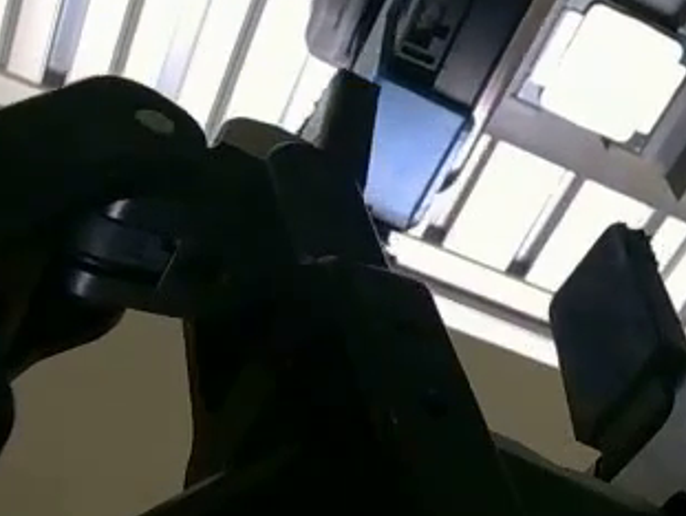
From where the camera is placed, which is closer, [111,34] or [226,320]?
[226,320]

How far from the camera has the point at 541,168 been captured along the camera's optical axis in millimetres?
341

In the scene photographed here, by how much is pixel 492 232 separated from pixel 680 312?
0.311 feet

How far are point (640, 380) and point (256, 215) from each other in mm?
57

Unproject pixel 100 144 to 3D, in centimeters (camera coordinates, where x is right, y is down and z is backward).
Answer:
(-2.5, -1.2, -9.6)

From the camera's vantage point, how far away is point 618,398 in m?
0.118

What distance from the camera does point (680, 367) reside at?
11.5cm

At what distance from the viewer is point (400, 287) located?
0.303 feet

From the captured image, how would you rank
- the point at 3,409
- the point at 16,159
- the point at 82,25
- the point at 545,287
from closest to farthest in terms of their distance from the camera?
the point at 3,409 < the point at 16,159 < the point at 82,25 < the point at 545,287

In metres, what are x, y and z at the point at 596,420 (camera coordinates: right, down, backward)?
(0.036, 0.023, -0.120)

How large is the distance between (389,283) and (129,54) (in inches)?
10.58

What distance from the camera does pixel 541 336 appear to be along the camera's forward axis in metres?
0.385

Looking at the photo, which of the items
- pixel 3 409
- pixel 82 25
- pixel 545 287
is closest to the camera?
pixel 3 409

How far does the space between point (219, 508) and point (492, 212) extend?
11.62 inches

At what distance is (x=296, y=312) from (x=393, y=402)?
0.018 metres

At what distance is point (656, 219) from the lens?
34.9 centimetres

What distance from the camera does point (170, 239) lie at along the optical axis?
9.9 centimetres

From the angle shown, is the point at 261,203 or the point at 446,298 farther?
the point at 446,298

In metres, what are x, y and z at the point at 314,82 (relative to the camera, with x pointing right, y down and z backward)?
(-0.010, -0.067, -0.333)

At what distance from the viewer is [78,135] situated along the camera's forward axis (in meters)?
0.096

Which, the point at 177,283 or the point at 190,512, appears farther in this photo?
the point at 177,283

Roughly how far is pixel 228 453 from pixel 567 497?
0.035 meters

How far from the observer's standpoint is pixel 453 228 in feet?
1.183
